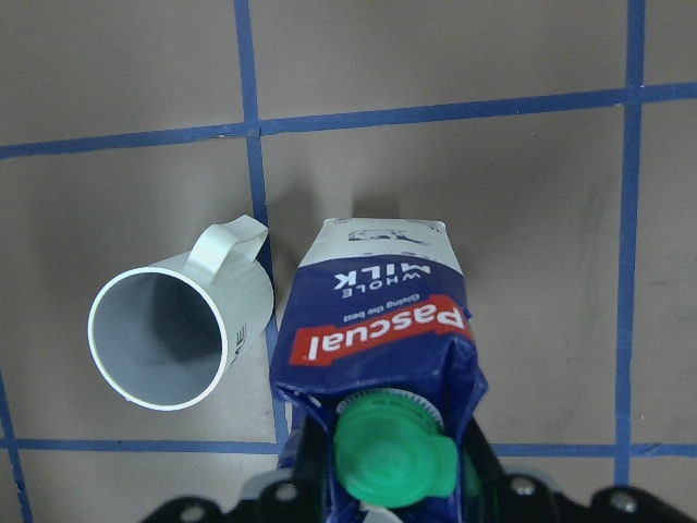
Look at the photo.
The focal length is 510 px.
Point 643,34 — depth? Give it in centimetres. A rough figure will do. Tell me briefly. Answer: It's about 30 cm away.
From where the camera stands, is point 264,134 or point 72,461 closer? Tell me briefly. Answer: Point 264,134, it seems.
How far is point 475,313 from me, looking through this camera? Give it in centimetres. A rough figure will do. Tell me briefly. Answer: It's roughly 35 cm from the lens.
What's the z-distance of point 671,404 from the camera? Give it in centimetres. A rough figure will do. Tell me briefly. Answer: 34 cm or so.
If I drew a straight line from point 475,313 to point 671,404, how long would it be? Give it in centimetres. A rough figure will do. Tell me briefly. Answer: Roughly 15 cm.
